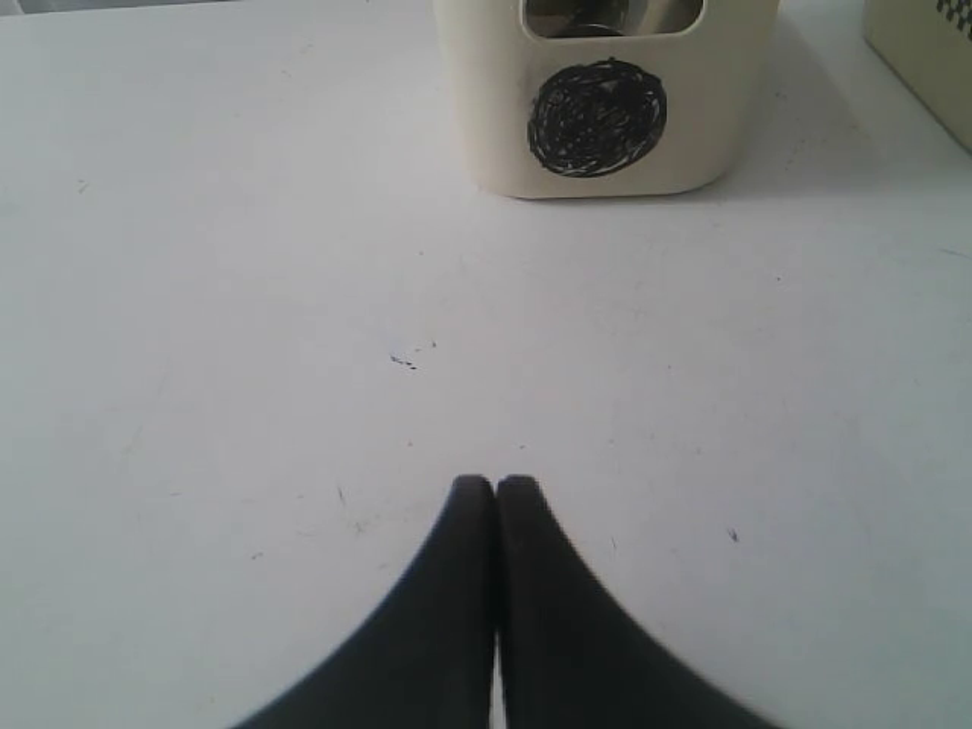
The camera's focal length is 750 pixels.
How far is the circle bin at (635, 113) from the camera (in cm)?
35.9
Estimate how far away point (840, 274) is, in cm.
35.0
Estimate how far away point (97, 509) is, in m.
0.270
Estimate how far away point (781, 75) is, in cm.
49.7
